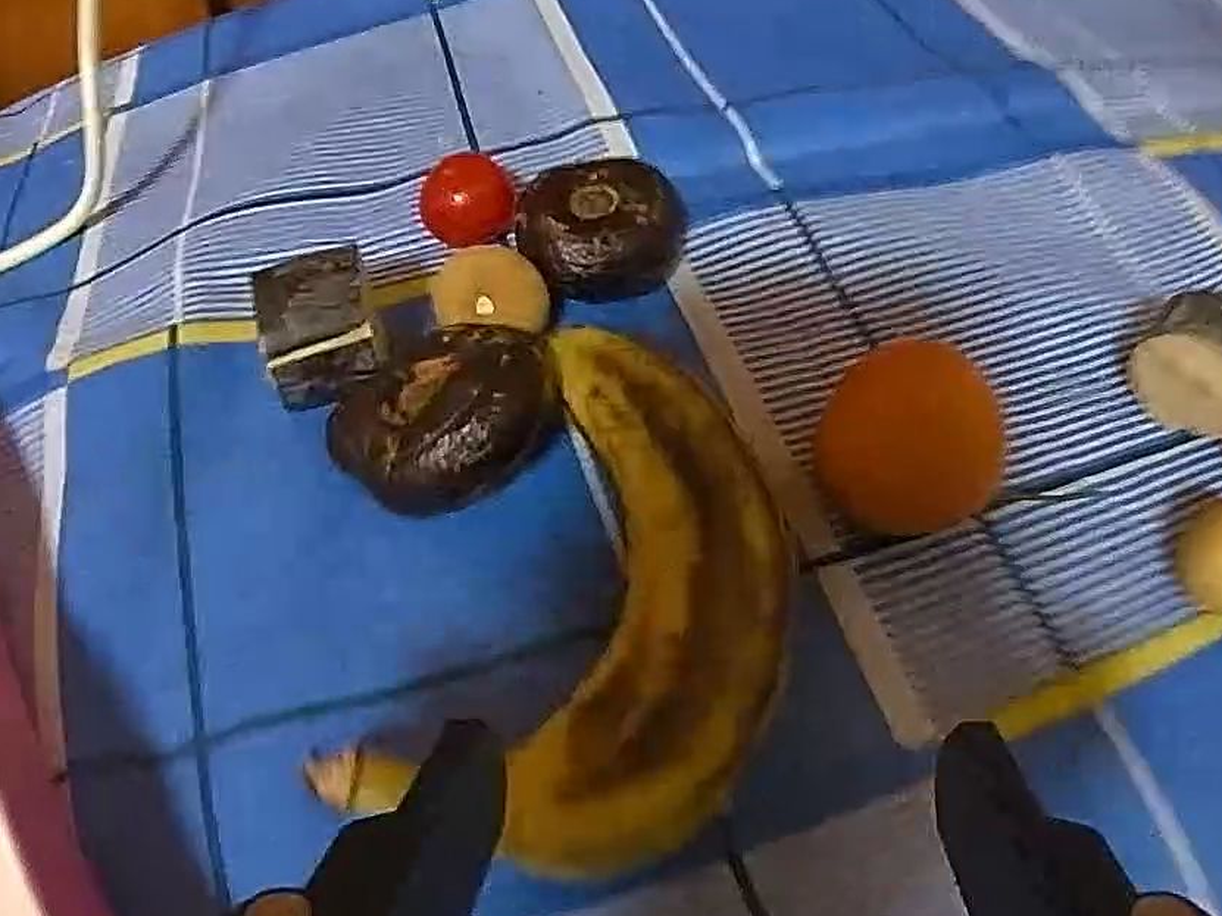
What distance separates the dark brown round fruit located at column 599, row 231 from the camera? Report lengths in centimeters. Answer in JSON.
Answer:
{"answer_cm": 21.1}
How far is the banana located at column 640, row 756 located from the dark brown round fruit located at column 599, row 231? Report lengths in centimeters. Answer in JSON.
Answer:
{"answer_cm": 12.8}
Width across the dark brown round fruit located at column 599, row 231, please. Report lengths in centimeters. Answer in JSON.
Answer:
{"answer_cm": 4.2}
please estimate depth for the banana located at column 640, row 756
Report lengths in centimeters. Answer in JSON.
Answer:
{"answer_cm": 14.2}
